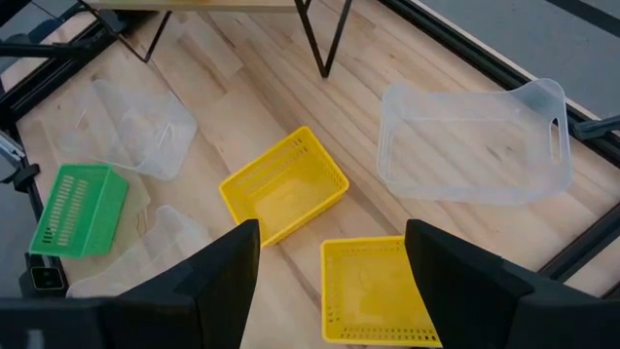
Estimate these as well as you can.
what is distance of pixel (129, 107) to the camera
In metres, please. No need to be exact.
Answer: Approximately 0.62 metres.
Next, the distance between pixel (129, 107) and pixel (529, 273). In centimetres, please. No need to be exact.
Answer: Approximately 71 centimetres.
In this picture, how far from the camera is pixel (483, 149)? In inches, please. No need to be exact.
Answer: Approximately 17 inches.
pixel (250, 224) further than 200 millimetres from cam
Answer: Nope.
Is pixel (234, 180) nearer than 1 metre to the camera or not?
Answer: Yep.
